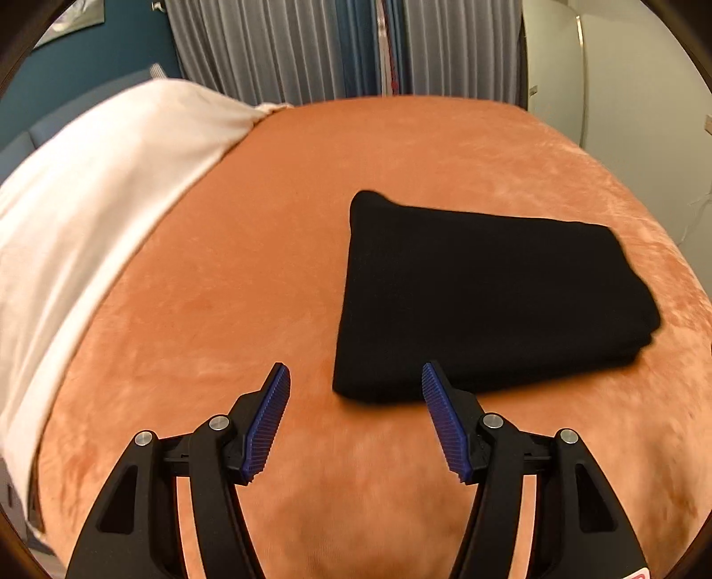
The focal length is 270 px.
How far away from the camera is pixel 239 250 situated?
0.383m

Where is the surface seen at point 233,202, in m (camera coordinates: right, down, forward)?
(-0.246, -0.196, 0.493)

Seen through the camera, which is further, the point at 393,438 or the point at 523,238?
the point at 523,238

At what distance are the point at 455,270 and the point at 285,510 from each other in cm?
25.8

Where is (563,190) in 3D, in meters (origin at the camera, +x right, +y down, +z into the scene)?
(0.411, -0.219, 0.411)

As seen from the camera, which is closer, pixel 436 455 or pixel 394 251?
pixel 436 455

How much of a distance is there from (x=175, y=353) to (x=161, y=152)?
0.575 meters

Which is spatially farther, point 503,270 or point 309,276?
point 309,276

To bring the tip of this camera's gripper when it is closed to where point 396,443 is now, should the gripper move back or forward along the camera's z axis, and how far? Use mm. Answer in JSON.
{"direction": "forward", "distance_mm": 62}

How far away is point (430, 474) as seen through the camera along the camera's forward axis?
0.569 ft

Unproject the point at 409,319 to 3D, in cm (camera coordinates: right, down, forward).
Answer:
(4.3, 1.5, 22.9)

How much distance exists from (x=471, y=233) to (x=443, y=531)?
291 millimetres

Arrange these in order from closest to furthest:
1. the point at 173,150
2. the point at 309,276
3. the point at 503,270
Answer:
the point at 503,270 → the point at 309,276 → the point at 173,150

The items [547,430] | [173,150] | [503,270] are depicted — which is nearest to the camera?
[547,430]

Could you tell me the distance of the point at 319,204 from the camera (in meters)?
0.432

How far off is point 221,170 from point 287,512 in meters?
0.781

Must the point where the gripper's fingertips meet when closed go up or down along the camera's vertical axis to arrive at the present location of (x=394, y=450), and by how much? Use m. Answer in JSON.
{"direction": "down", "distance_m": 0.079}

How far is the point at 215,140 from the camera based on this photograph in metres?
0.679

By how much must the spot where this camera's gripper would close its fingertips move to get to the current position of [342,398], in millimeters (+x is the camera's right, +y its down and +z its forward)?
(-12, 47, 95)

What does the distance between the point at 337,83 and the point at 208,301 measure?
1812mm

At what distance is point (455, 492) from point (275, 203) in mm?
485

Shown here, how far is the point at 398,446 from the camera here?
0.191 metres

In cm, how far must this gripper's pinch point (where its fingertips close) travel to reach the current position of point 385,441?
10.0

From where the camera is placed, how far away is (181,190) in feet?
1.834

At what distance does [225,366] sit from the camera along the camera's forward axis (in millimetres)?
263

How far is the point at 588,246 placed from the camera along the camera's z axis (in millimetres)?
253

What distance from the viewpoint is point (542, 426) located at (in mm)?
173
